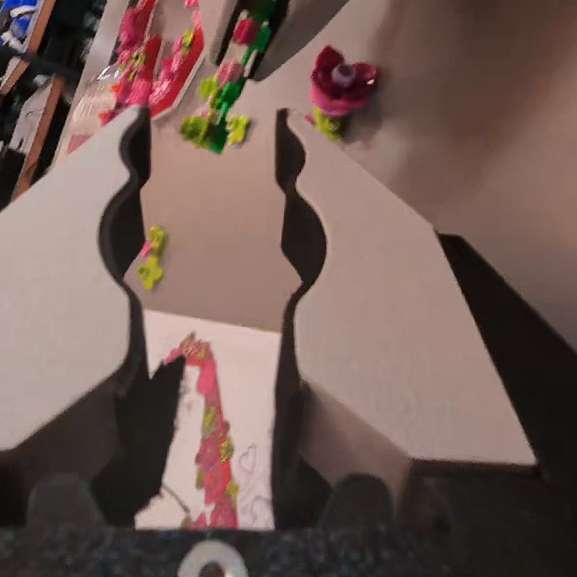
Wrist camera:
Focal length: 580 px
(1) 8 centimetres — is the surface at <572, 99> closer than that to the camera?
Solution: No
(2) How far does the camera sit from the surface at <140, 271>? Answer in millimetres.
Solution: 299 millimetres
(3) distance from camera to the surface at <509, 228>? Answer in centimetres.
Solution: 13.5 centimetres
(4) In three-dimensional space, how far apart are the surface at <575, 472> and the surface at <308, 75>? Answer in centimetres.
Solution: 18.1 centimetres
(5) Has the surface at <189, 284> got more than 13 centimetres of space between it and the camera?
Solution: Yes
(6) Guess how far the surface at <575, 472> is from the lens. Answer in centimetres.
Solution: 7.2 centimetres
